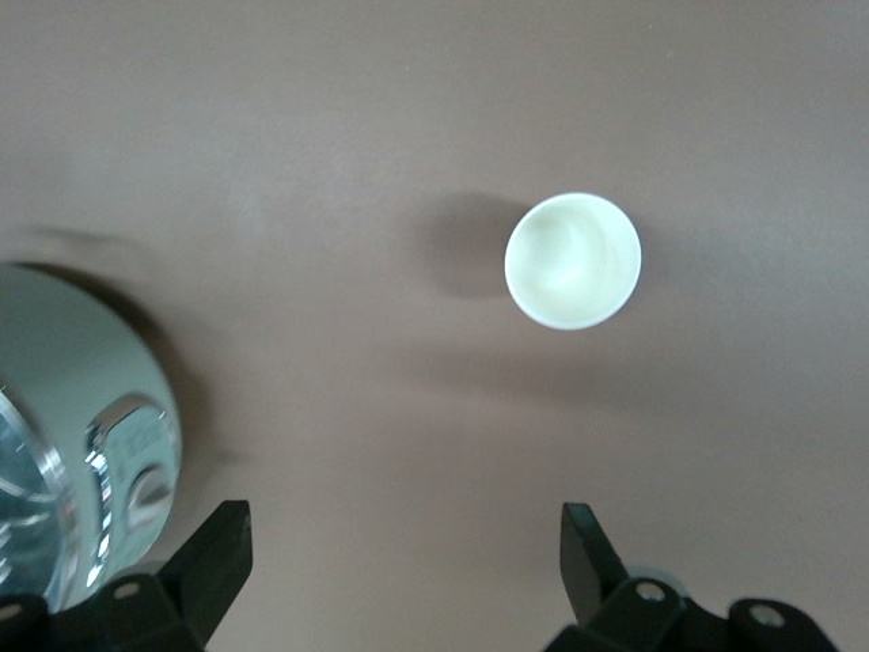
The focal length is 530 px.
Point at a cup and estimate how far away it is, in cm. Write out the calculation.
Location: (575, 254)
Endpoints: (572, 193), (572, 329)
Apparent span = 329 - 193 = 136 px
Real span: about 7.7 cm
Distance = focal length * real span / apparent span = 530 * 7.7 / 136 = 30.0 cm
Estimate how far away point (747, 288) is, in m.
0.38
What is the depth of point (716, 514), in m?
0.42
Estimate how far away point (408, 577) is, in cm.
43.9
